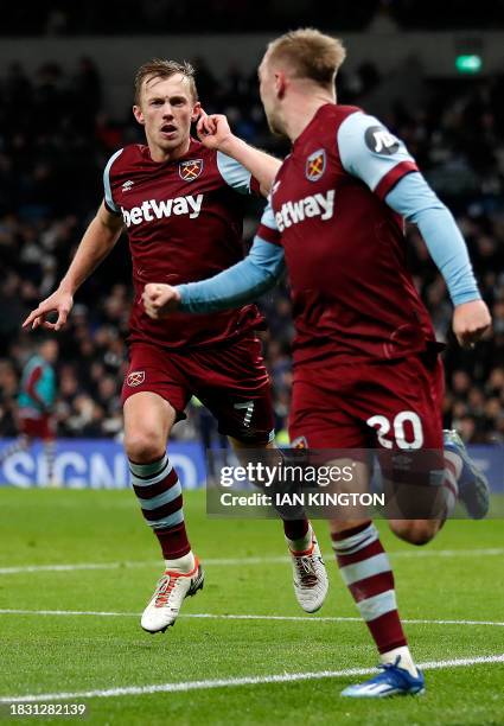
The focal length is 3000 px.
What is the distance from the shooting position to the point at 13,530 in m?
30.0

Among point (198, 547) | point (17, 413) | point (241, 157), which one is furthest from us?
point (17, 413)

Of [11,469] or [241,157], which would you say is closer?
[241,157]

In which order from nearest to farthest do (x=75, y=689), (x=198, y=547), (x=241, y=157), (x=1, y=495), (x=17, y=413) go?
1. (x=75, y=689)
2. (x=241, y=157)
3. (x=198, y=547)
4. (x=1, y=495)
5. (x=17, y=413)

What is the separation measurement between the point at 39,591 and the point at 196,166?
4.57 metres

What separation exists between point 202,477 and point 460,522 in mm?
11420

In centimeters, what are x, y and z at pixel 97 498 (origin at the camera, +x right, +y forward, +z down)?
(-204, 3959, 179)

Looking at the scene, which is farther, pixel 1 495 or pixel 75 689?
pixel 1 495

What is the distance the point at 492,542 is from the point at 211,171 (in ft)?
43.1

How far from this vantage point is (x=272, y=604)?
18.1 meters

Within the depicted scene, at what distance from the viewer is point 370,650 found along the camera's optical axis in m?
13.9

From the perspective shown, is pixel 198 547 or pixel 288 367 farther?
pixel 288 367

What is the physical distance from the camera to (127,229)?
51.3 ft

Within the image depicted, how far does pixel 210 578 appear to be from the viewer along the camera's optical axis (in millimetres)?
21297

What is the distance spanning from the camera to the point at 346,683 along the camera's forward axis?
11875 millimetres

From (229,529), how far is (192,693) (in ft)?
66.1

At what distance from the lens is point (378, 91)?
6281cm

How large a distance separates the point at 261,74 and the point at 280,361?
117 ft

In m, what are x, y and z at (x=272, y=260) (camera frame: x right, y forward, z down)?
(0.08, 11.97, -0.41)

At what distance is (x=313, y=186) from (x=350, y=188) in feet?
0.49

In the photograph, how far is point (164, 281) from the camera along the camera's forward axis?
15.2 m

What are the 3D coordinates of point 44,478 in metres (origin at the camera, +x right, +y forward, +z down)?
(-3.23, 46.66, 1.80)

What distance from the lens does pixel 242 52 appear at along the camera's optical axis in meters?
66.8
